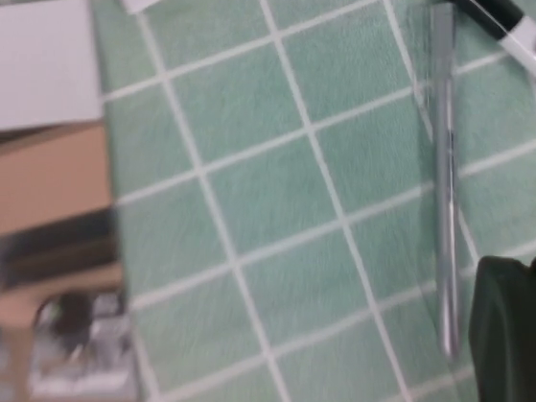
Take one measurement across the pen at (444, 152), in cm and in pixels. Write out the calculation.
True size ≈ 14.2 cm
Endpoints: (442, 4), (448, 358)
Size in pixels = √((448 − 442)² + (358 − 4)²) = 354 px
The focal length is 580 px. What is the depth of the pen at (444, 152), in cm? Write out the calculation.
Depth = focal length × true size / size in pixels = 580 × 14.2 / 354 = 23.3 cm
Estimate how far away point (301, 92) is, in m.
0.23
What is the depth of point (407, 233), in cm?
23.5
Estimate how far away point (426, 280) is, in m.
0.24
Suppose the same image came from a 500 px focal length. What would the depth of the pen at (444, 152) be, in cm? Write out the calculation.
Depth = focal length × true size / size in pixels = 500 × 14.2 / 354 = 20.1 cm
